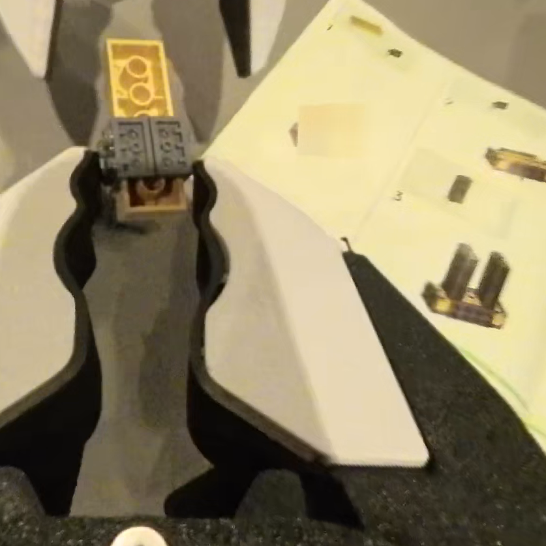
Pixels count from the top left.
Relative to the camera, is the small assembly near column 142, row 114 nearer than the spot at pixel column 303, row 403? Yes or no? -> No.
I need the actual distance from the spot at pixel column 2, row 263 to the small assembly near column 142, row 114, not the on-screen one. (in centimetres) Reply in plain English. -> About 6.2 cm.
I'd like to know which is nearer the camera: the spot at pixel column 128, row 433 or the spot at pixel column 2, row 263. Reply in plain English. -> The spot at pixel column 2, row 263 is nearer the lens.
